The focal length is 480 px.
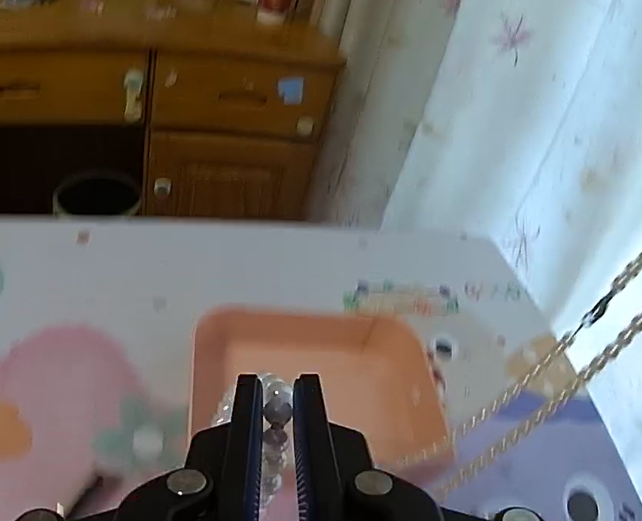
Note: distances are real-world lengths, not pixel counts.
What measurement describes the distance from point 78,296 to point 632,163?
1.738 ft

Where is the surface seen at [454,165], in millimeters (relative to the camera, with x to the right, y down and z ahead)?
(178, -125, 608)

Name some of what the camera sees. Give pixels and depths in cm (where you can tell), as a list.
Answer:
- wooden desk (85, 86): 73.1 cm
- pale beaded necklace (276, 410)
- black bin (97, 196): 114.3 cm
- orange tray (318, 346): 39.9 cm

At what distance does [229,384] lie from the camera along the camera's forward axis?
1.156ft

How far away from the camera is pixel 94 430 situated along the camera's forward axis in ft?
0.956

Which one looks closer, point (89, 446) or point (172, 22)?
point (89, 446)

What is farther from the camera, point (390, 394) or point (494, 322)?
point (494, 322)

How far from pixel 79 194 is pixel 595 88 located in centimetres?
115.8

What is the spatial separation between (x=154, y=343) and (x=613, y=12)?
54.3 cm

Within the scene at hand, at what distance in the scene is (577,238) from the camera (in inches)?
18.27

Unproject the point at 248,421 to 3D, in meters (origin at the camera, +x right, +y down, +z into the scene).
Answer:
(-0.015, 0.035, 0.099)

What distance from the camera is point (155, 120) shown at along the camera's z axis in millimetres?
817

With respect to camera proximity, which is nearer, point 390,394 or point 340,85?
point 390,394

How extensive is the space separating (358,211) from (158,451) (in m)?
0.581

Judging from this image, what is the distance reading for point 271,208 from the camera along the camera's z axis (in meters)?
1.020

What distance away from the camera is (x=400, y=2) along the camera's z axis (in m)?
0.663

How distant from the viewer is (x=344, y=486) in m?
0.078

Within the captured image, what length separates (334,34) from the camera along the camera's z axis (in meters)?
0.918
